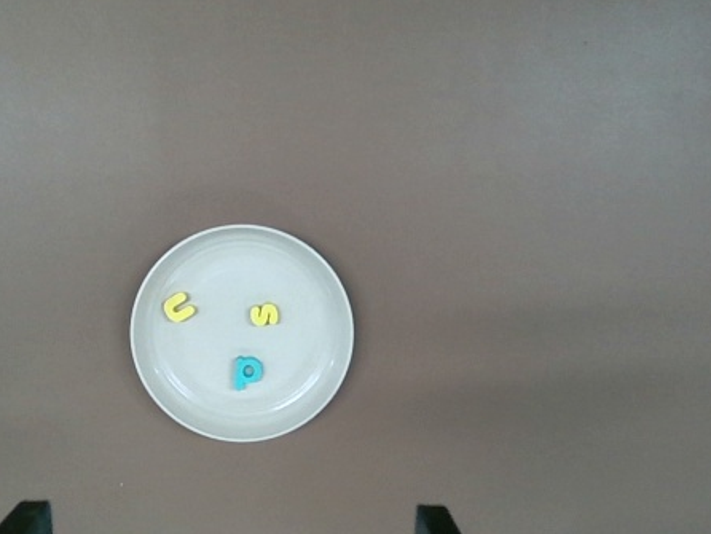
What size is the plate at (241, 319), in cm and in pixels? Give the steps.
Actual size ≈ 19.7 cm
Edge pixels: (131, 333), (353, 333)
Apparent size = 353 - 131 = 222 px
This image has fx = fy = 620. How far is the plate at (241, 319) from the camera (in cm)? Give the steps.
Depth = focal length · actual size / apparent size = 620 · 19.7 / 222 = 55.0 cm
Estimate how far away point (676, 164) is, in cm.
55.2
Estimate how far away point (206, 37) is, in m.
0.53
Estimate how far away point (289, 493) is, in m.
0.60
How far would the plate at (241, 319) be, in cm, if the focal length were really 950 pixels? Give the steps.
Depth = focal length · actual size / apparent size = 950 · 19.7 / 222 = 84.3 cm
